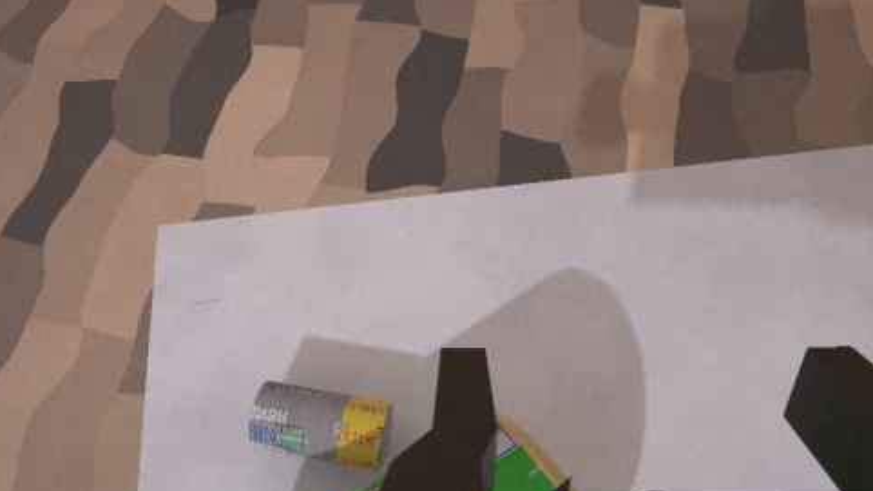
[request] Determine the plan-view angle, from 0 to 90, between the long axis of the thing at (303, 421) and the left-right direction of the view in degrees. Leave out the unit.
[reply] 10
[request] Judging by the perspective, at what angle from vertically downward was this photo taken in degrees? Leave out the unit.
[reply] 28
